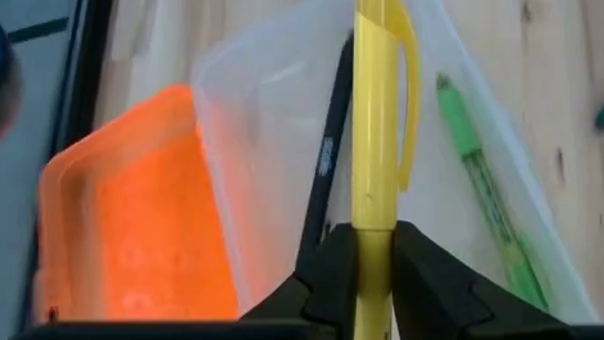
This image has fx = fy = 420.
Please estimate how far pixel x=359, y=18 lies from pixel x=493, y=73. In inches, please.
Answer: Approximately 4.9 inches.
Please tell me the depth of pixel x=217, y=34 as seen from the camera. In inches, please.
Answer: Maybe 11.2 inches.
Not the pixel distance, the real one: how far is pixel x=71, y=270 from pixel x=480, y=51? In inches, please.
Answer: My estimate is 10.7 inches.
What's the distance between pixel x=217, y=34 and pixel x=559, y=267? In inches, please.
Answer: The distance is about 9.5 inches.
Determine whether pixel x=559, y=267 is positioned farther from the camera than pixel x=359, y=18. Answer yes or no.
Answer: yes
